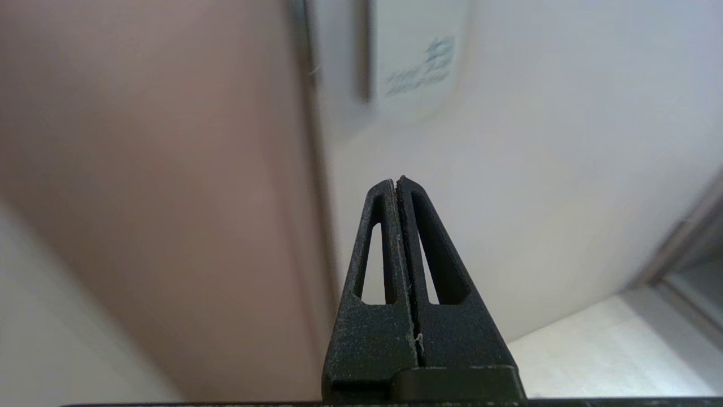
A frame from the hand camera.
Need depth of the spot at column 196, row 203 from the camera. 507 millimetres.
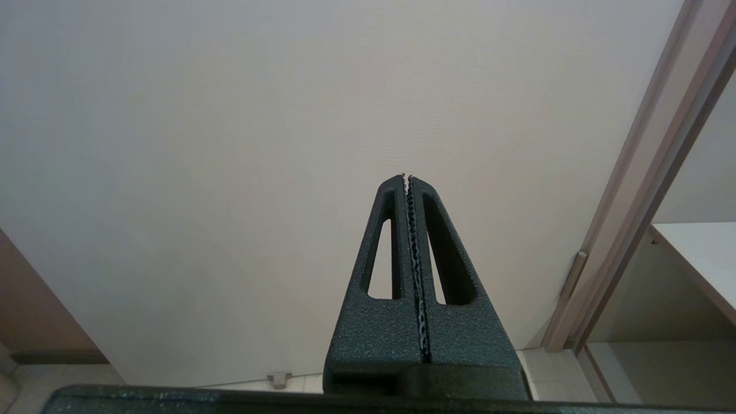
Need depth of the spot at column 342, row 179 from the camera. 548 millimetres.
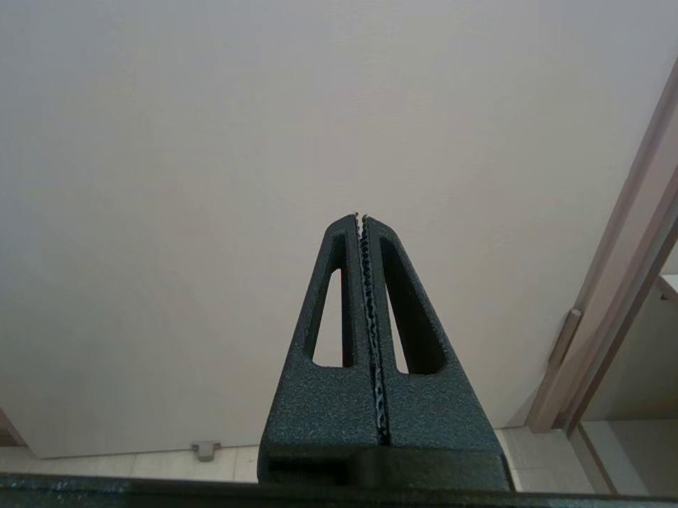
Need depth of the spot at column 612, row 419 from the camera. 814 millimetres.
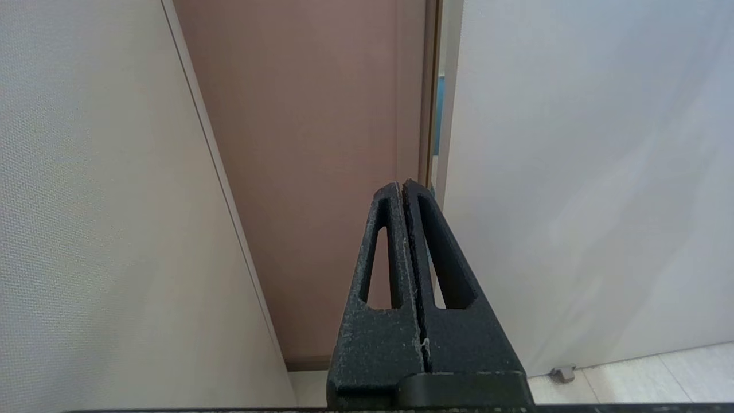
Need depth of the spot at column 709, row 144 from the camera. 520 millimetres.
